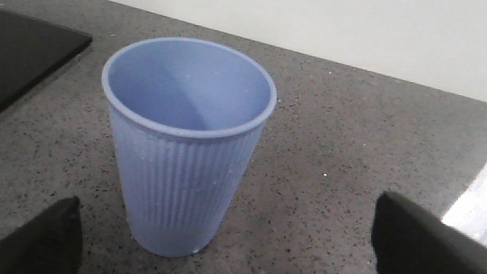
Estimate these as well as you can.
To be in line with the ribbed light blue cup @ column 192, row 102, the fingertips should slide 2.3 centimeters to the left.
